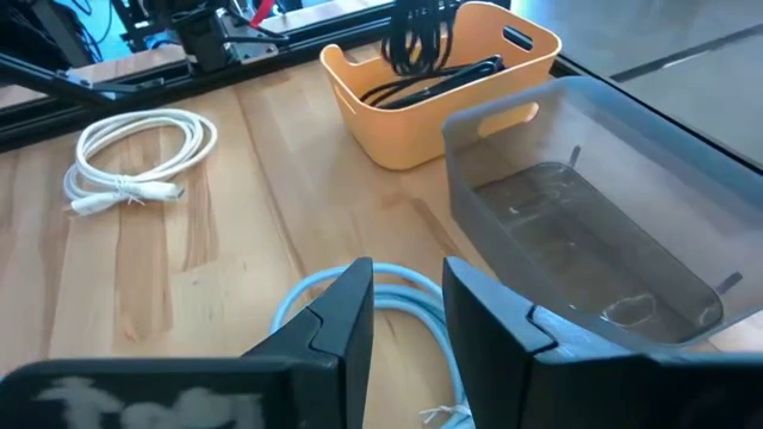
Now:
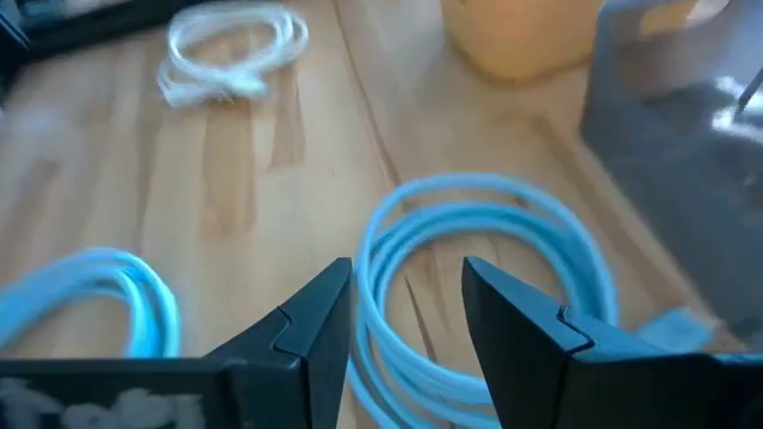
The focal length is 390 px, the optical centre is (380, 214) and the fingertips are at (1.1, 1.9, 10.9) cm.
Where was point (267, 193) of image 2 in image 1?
[182, 294]
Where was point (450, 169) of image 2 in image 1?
[349, 256]
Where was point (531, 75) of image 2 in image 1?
[412, 166]
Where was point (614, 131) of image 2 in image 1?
[471, 214]
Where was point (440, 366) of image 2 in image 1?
out of view
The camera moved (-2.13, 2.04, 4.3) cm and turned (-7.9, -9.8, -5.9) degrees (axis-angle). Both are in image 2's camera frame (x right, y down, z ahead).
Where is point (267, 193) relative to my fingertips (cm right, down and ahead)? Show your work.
Same point in image 1: (182, 294)
Lens distortion: small
Without the rotation = (182, 294) rotated by (7.9, 9.8, 5.9) degrees = (258, 220)
Disparity in y = 220 − 193 = 27 px
Pixels from centre = 220 − 214 = 6 px
Depth = (focal length × move down − pixels from centre × move ahead) ÷ disparity = (390 × 2.04 − 6 × 4.3) ÷ 27 = (795.6 − 25.8) ÷ 27 = 769.8 ÷ 27 = 28.5 cm
Right of the camera = (x − centre x) × depth ÷ focal length = (267 − 380) × 28.5 ÷ 390 = -8.3 cm
Down from the camera = (y − centre y) × depth ÷ focal length = (193 − 214) × 28.5 ÷ 390 = -1.5 cm
From the fingertips = (right, down, depth) − fingertips = (-8.3, -1.5, 28.5) − (1.1, 1.9, 10.9) = (-9.4, -3.4, 17.6) cm
Between the fingers? no
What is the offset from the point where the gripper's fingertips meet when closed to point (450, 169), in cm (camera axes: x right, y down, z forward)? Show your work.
Same point in image 1: (349, 256)
Lens distortion: small
Without the rotation = (349, 256) rotated by (7.9, 9.8, 5.9) degrees = (414, 202)
Disparity in x = 414 − 450 = -36 px
Pixels from centre = 414 − 380 = 34 px
Depth = (focal length × move right − pixels from centre × move ahead) ÷ disparity = (390 × (-2.13) − 34 × 4.3) ÷ (-36) = (-830.7 − 146.2) ÷ (-36) = -976.9 ÷ (-36) = 27.1 cm
Right of the camera = (x − centre x) × depth ÷ focal length = (450 − 380) × 27.1 ÷ 390 = 4.9 cm
Down from the camera = (y − centre y) × depth ÷ focal length = (169 − 214) × 27.1 ÷ 390 = -3.1 cm
From the fingertips = (right, down, depth) − fingertips = (4.9, -3.1, 27.1) − (1.1, 1.9, 10.9) = (3.8, -5.0, 16.2) cm
Between the fingers? no
